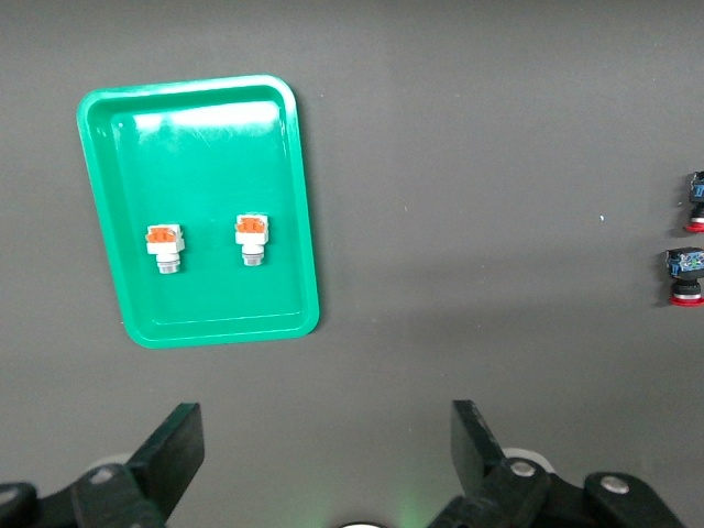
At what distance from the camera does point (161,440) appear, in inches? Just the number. 4.9
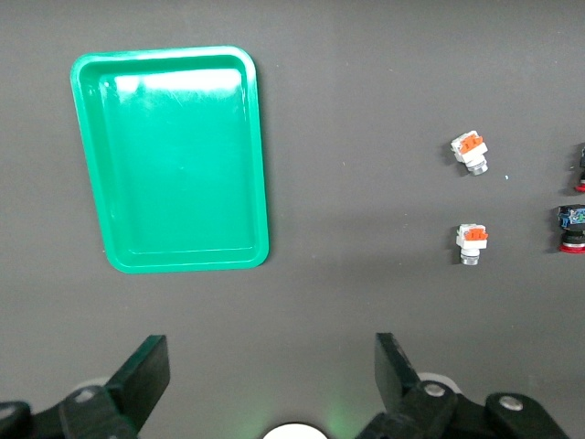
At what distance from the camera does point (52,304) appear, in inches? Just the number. 24.6
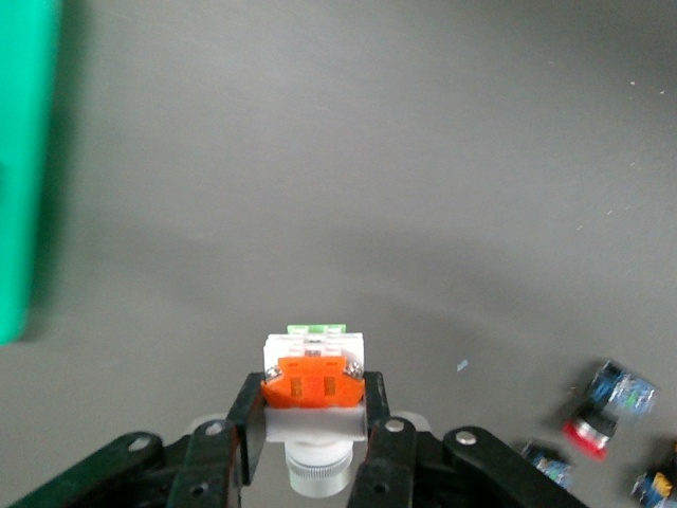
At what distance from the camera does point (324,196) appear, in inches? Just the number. 13.3
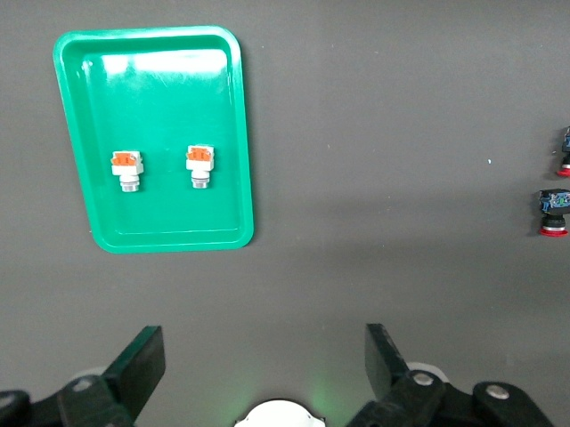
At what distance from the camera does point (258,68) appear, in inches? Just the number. 20.2
